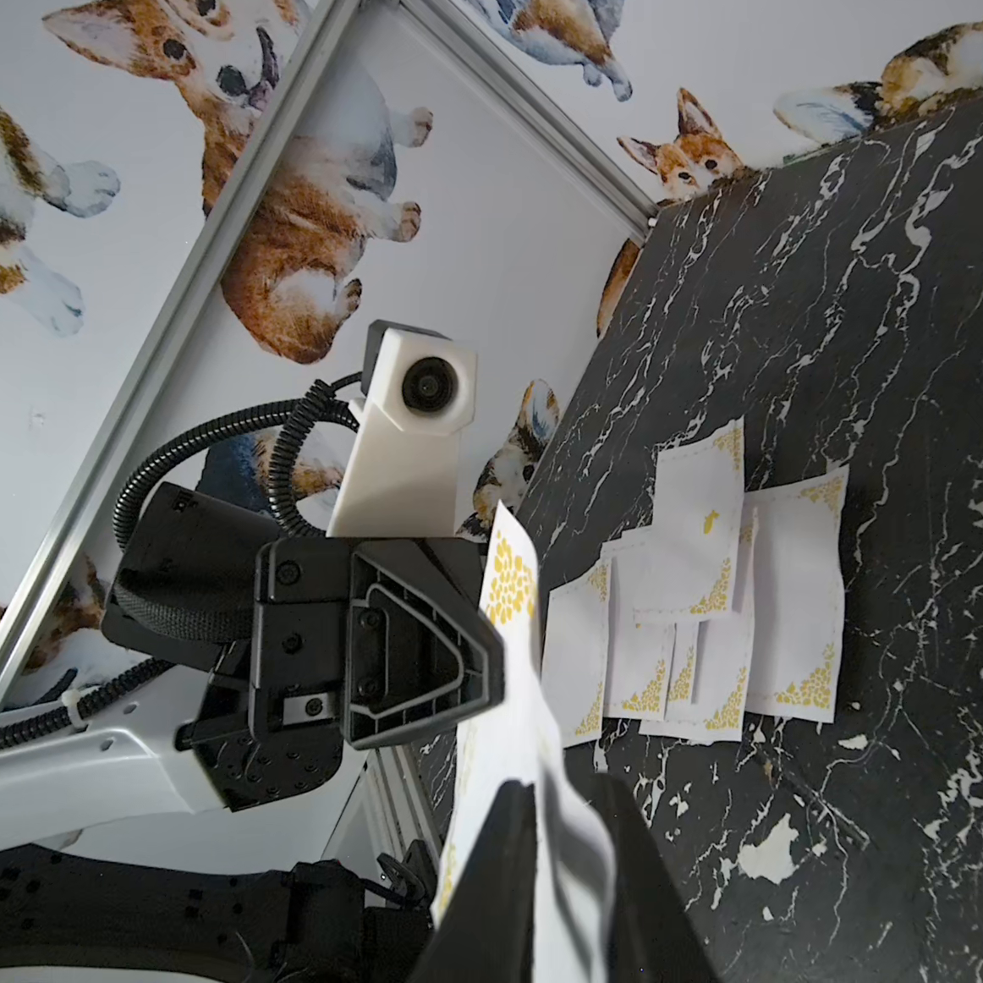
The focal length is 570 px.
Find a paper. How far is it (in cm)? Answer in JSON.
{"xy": [795, 544], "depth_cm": 36.3}
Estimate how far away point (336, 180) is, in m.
0.633
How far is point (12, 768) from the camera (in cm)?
26.6
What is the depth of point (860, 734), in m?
0.296
